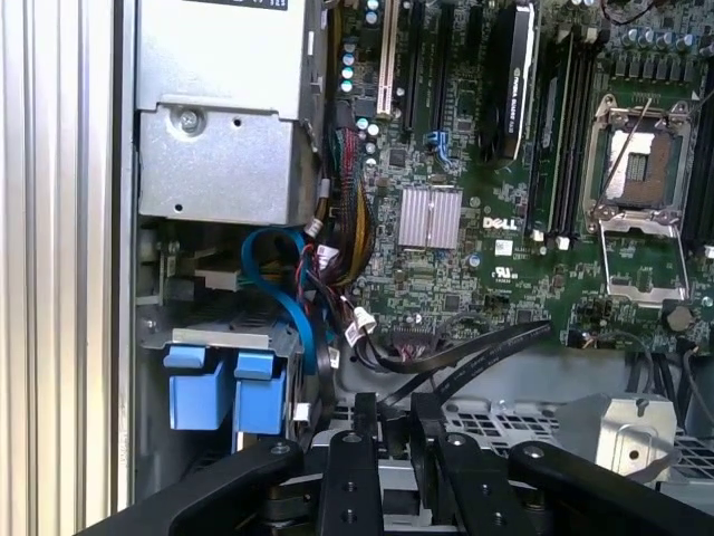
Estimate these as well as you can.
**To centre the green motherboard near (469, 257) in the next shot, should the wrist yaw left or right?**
right

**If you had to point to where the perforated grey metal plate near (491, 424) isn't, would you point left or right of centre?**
left

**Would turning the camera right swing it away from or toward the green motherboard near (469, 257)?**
toward

